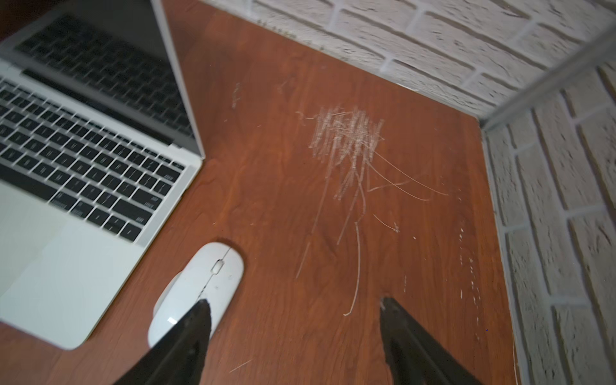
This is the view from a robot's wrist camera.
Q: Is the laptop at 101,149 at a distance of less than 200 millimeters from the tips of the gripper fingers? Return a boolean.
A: false
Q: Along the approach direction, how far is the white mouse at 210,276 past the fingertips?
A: ~104 millimeters
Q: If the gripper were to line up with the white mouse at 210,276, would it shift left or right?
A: left
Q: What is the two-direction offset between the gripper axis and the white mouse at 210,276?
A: left: 94 millimeters, then down: 91 millimeters
